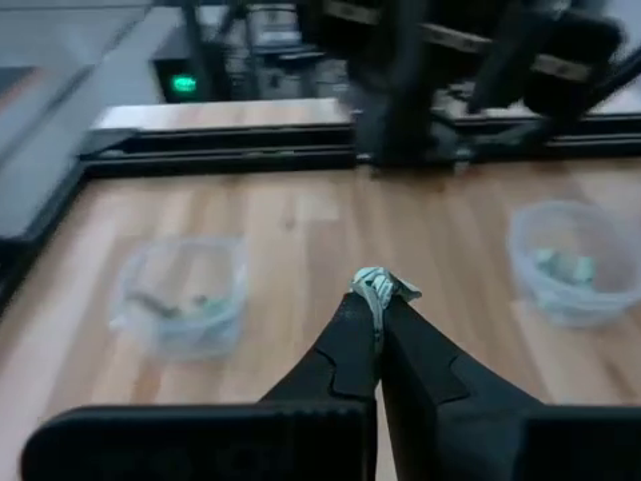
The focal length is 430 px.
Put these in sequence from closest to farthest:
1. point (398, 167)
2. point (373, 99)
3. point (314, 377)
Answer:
point (314, 377), point (398, 167), point (373, 99)

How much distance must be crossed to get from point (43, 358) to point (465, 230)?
0.371 m

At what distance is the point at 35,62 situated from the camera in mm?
3236

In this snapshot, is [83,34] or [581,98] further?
[83,34]

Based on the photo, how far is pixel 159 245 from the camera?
0.418 m

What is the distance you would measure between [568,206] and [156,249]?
1.211ft

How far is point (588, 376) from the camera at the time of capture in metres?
0.295

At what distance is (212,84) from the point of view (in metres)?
1.666

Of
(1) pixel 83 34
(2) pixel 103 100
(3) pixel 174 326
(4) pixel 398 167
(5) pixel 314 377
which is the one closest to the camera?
(5) pixel 314 377

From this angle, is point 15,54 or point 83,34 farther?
point 83,34

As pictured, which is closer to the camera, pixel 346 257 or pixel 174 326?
pixel 174 326

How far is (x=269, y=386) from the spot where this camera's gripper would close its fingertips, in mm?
217

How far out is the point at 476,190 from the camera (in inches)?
18.08

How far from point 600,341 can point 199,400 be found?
0.296m

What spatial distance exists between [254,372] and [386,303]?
237mm

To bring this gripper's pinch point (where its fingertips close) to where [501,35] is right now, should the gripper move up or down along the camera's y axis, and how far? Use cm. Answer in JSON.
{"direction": "up", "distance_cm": 13.6}

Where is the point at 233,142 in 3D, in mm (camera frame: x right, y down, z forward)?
(-105, -118, 528)

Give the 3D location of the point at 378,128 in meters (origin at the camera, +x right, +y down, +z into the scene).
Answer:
(0.067, -0.128, 0.497)

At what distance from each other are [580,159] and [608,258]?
0.649 ft

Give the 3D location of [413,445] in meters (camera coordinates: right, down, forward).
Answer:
(0.015, 0.034, 0.070)

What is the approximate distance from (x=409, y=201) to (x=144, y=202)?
11.04 inches

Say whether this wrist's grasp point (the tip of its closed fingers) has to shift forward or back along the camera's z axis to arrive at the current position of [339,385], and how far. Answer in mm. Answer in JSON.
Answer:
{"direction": "back", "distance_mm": 46}

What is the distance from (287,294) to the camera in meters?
0.365

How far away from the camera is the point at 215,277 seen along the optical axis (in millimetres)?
376

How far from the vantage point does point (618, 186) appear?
1.489ft

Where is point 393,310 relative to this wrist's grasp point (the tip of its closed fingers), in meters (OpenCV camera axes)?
(0.001, -0.004, -0.014)

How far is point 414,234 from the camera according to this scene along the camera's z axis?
0.413 metres
